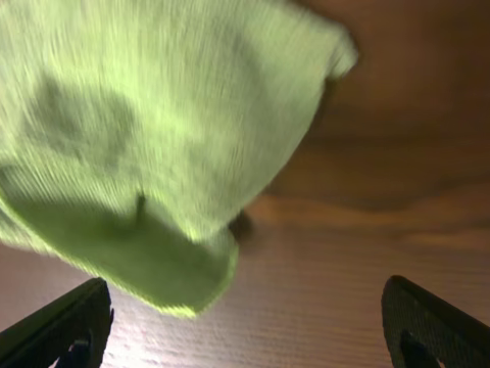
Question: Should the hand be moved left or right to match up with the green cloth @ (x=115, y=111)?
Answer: left

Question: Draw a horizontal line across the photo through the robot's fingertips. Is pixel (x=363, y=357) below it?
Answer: yes

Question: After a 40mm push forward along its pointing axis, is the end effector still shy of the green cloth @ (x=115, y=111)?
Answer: yes

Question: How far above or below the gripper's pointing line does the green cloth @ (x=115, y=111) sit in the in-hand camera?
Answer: up by 37mm

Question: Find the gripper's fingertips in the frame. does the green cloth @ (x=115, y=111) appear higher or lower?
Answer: higher

